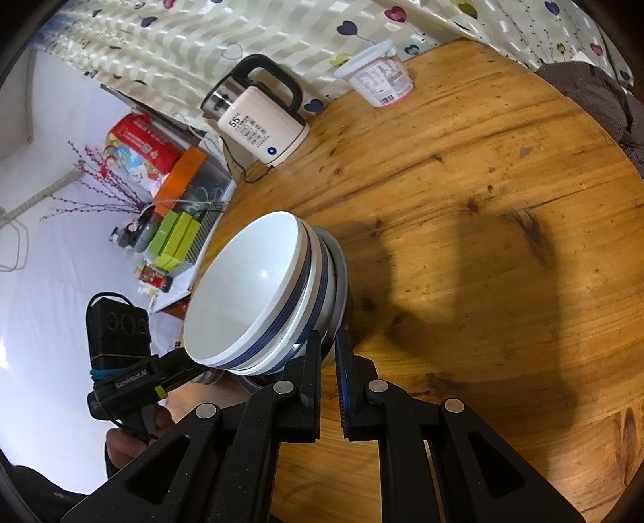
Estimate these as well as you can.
Between the yoghurt tub @ x=380, y=81 and the white kettle @ x=262, y=124, the one that comes first in depth is the yoghurt tub.
Point x=138, y=254 has a depth from the camera of 0.886 meters.
The depth of the grey bowl @ x=340, y=265 is 0.145 meters.
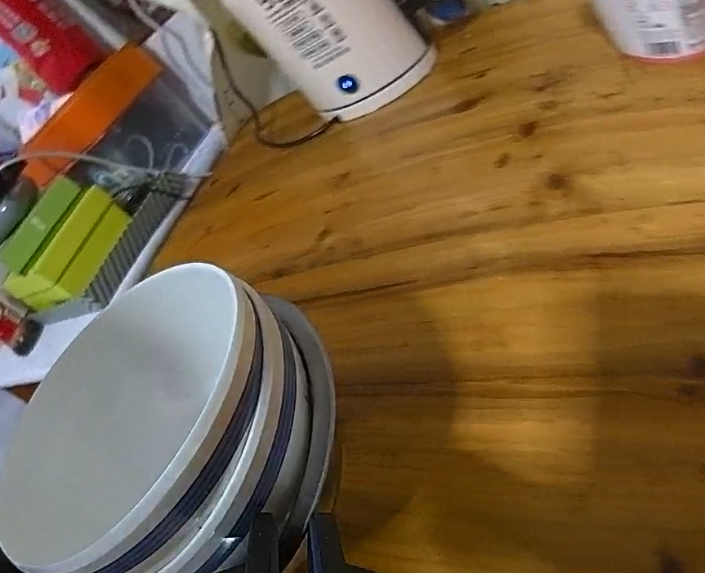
Between point x=189, y=487 and point x=416, y=87, the one that comes first in depth is point x=189, y=487.
Point x=255, y=264 has a depth from the camera of 0.403 meters.
The depth of the kettle @ x=330, y=24 is 0.413 meters.
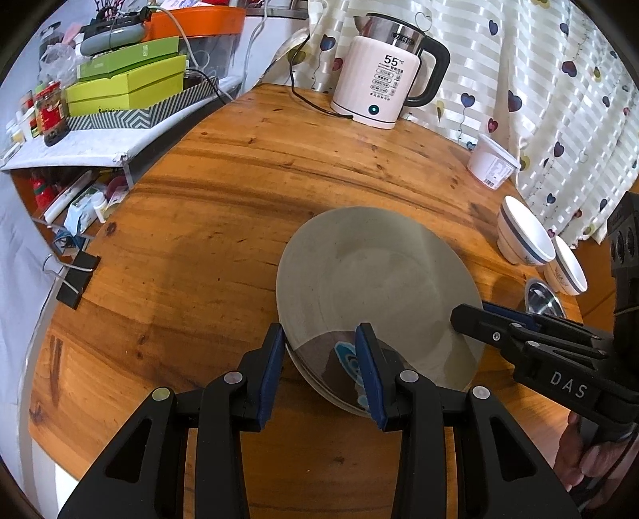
Between the round wooden tabletop @ x=239, y=191 and point x=432, y=126, the one that comes first in depth is the round wooden tabletop @ x=239, y=191.
Point x=359, y=164 has a depth from the camera of 0.302 meters.
The depth of point x=418, y=391 is 0.067 meters.
